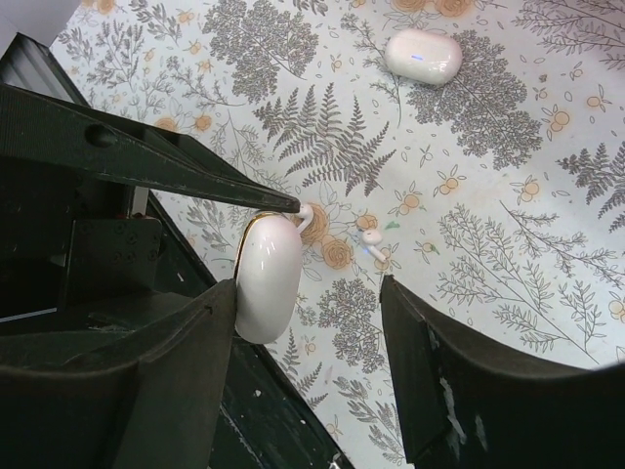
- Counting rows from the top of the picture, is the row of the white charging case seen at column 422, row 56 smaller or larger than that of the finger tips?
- The row number is smaller for the white charging case seen at column 422, row 56.
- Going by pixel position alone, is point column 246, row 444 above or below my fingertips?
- Point column 246, row 444 appears below the fingertips in the image.
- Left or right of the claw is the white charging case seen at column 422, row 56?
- It's right for the white charging case seen at column 422, row 56.
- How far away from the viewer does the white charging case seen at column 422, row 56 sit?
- 32 centimeters, roughly.
